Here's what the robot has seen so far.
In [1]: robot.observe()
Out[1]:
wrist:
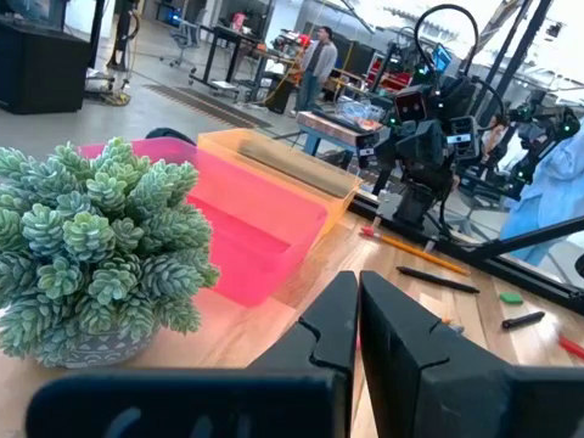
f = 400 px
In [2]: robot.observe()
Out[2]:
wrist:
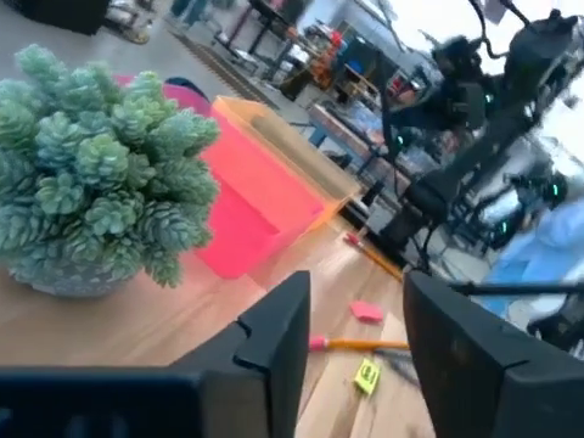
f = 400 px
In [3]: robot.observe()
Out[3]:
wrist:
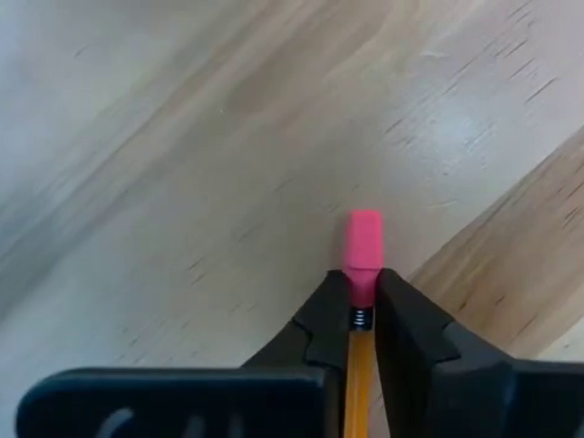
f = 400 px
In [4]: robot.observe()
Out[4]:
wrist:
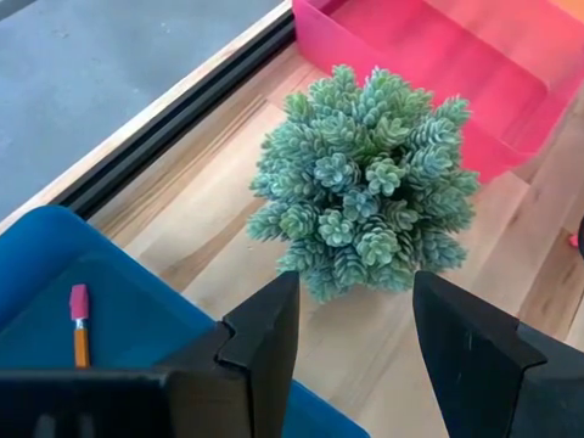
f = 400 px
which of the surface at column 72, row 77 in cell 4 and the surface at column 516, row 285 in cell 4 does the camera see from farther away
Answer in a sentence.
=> Checking the surface at column 72, row 77 in cell 4 against the surface at column 516, row 285 in cell 4, the farther from the camera turns out to be the surface at column 72, row 77 in cell 4.
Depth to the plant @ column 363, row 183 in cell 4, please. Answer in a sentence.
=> The z-distance from the camera to the plant @ column 363, row 183 in cell 4 is 8.0 inches.
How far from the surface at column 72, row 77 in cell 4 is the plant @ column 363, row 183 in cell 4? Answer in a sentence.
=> The Euclidean distance from the plant @ column 363, row 183 in cell 4 to the surface at column 72, row 77 in cell 4 measures 60.8 inches.
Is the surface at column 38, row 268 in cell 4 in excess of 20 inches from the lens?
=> No
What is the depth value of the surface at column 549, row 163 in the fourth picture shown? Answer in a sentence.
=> The depth at the surface at column 549, row 163 in the fourth picture shown is 14.6 inches.
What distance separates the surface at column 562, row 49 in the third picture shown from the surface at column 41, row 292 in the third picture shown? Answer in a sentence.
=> The surface at column 562, row 49 in the third picture shown and the surface at column 41, row 292 in the third picture shown are 5.8 inches apart.
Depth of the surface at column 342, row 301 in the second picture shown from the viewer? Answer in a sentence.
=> The surface at column 342, row 301 in the second picture shown lies at roughly 19.2 inches from the camera.
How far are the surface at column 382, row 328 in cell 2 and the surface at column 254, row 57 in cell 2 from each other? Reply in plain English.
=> Straight-line distance, the surface at column 382, row 328 in cell 2 to the surface at column 254, row 57 in cell 2: 205.1 inches.
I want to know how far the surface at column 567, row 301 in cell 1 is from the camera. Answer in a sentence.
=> Relative to the camera, the surface at column 567, row 301 in cell 1 sits at a depth of 26.0 inches.
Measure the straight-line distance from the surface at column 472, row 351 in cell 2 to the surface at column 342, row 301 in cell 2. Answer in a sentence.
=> Measured point to point, the surface at column 472, row 351 in cell 2 and the surface at column 342, row 301 in cell 2 are 17.0 inches apart.
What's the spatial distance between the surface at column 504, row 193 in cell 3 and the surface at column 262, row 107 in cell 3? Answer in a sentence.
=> The distance separating the surface at column 504, row 193 in cell 3 and the surface at column 262, row 107 in cell 3 is roughly 2.6 inches.
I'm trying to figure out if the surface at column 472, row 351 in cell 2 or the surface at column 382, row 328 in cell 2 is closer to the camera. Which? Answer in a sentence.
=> Of the surface at column 472, row 351 in cell 2 and the surface at column 382, row 328 in cell 2, the lower depth value goes to the surface at column 472, row 351 in cell 2.
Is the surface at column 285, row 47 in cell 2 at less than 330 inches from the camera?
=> Yes
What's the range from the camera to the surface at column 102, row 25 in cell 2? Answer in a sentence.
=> The camera sees the surface at column 102, row 25 in cell 2 at a depth of 142.3 inches.
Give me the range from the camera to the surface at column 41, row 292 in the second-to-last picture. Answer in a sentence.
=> From where the picture was taken, the surface at column 41, row 292 in the second-to-last picture is about 4.2 inches away.
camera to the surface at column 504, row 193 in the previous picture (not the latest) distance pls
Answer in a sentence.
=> The picture puts the surface at column 504, row 193 in the previous picture (not the latest) at a depth of 3.8 inches.
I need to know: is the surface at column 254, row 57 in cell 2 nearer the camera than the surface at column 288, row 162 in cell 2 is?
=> No
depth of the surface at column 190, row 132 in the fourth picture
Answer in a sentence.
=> The surface at column 190, row 132 in the fourth picture appears at a camera distance of 13.9 inches.
